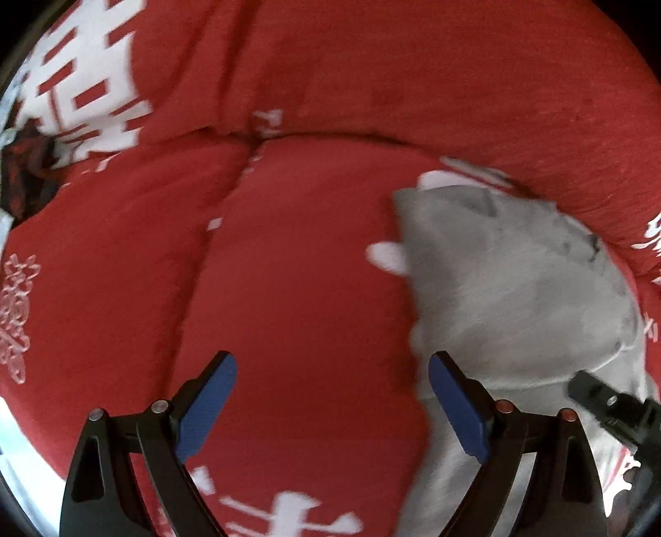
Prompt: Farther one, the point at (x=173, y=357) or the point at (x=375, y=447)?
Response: the point at (x=173, y=357)

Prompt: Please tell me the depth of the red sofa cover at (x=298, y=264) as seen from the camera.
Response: 18.6 cm

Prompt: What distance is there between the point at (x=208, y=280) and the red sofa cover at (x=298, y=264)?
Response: 7.8 cm

